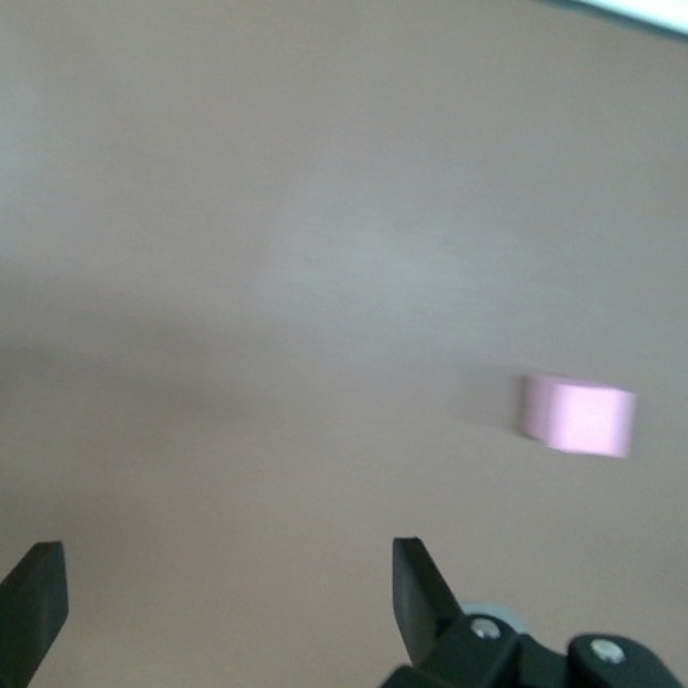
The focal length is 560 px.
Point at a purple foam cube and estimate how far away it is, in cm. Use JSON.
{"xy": [581, 416], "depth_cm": 52.5}
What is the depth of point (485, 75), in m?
0.538
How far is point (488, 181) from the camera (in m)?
0.548
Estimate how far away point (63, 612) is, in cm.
15.1
